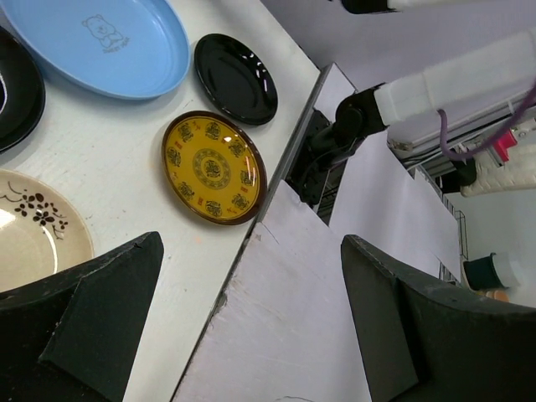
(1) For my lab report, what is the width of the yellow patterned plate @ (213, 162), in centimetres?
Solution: Best guess: 15.1 cm.
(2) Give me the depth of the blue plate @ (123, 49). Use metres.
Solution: It's about 0.384 m away.
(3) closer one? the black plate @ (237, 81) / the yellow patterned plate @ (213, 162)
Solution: Closer: the yellow patterned plate
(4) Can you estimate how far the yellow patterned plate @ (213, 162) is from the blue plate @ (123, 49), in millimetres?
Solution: approx 168 mm
